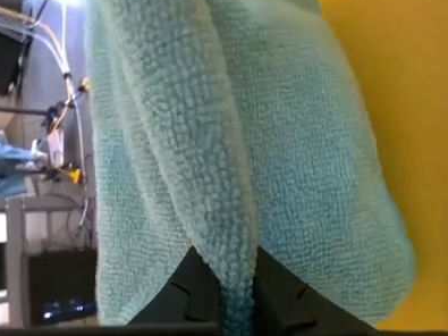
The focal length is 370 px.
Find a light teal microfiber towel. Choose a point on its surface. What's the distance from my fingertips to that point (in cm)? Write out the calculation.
Where the fingertips would meet: at (232, 256), depth ≈ 11.0 cm
Light teal microfiber towel: at (218, 132), depth ≈ 8.8 cm
Ahead = object depth - fingertip depth = 8.8 - 11.0 = -2.2 cm
Right of the fingertips ≈ -0.5 cm
Down from the fingertips ≈ -3.3 cm
Distance = √(ahead² + right² + down²) = √((-2.2)² + (-0.5)² + (-3.3)²) = 4.0 cm
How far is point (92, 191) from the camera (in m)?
2.589
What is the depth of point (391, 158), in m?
0.136
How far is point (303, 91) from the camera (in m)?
0.115
